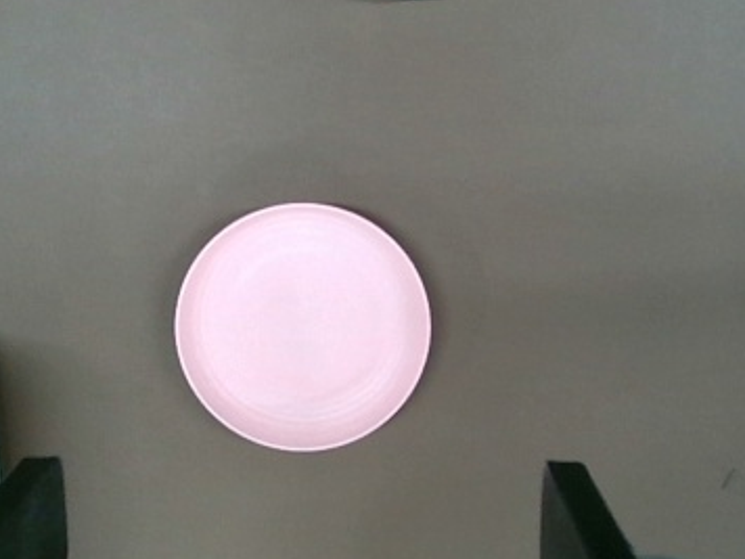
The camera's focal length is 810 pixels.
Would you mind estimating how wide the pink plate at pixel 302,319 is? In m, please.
0.200 metres
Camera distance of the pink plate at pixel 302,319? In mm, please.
653 millimetres
